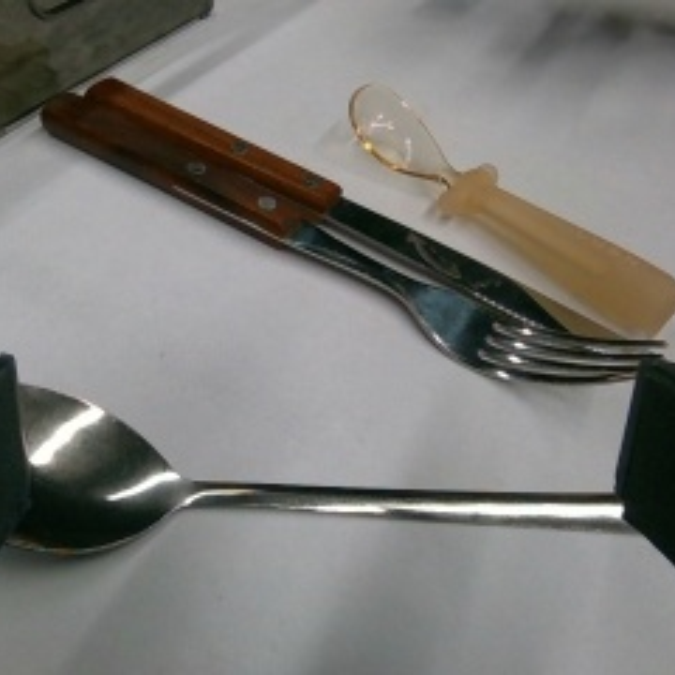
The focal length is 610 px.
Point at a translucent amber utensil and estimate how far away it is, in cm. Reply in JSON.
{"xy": [611, 279], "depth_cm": 17.9}
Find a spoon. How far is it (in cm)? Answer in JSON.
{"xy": [108, 487], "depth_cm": 12.8}
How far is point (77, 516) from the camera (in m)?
0.123
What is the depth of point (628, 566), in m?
0.138
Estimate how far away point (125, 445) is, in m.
0.134
